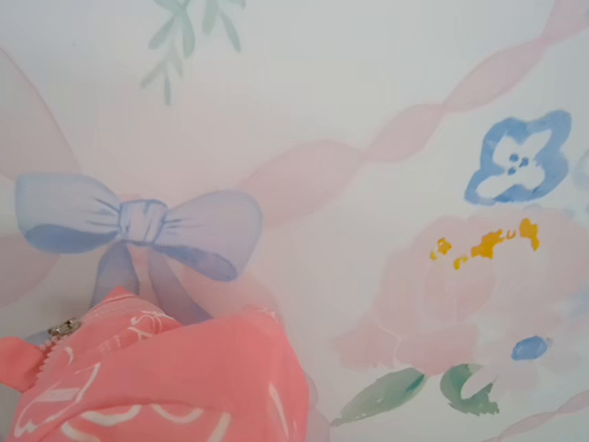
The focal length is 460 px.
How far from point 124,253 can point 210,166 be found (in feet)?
0.251

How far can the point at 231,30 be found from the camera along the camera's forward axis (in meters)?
0.233

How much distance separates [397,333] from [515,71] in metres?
0.177

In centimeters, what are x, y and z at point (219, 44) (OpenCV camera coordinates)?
(-3.8, -7.7, 23.5)

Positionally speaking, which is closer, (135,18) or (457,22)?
(135,18)

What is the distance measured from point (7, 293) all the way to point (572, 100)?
0.352 metres

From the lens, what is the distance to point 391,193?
29.5 cm

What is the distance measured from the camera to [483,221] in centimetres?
31.8

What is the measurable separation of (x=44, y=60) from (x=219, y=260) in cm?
13.9

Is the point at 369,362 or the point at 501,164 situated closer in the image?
the point at 501,164

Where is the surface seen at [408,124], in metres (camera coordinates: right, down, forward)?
(0.060, -0.047, 0.276)

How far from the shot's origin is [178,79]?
0.238 metres

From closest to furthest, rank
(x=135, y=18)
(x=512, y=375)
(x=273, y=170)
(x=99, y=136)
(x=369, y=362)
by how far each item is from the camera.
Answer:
(x=135, y=18) → (x=99, y=136) → (x=273, y=170) → (x=369, y=362) → (x=512, y=375)

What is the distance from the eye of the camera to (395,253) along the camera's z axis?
0.319 metres

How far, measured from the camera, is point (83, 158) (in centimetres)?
24.5

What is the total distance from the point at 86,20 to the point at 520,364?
392 mm

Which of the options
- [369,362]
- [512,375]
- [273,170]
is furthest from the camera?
[512,375]

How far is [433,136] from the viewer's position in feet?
0.927

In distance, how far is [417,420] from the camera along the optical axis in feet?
1.376

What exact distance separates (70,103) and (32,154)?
3.5cm

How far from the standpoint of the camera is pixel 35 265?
0.884ft

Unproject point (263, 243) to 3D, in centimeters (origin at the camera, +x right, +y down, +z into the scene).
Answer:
(-2.2, 1.5, 29.4)
